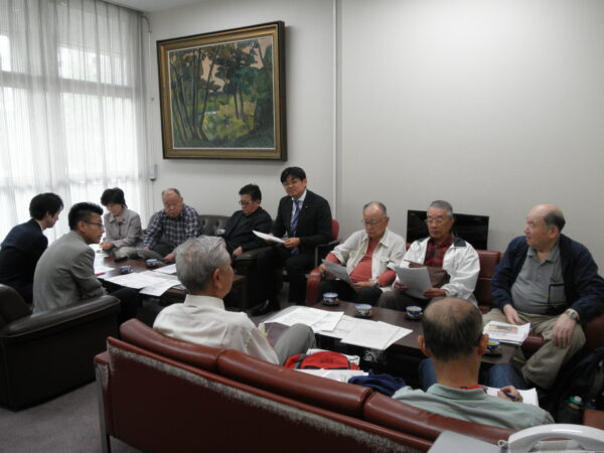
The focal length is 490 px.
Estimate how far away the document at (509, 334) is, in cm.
246.0
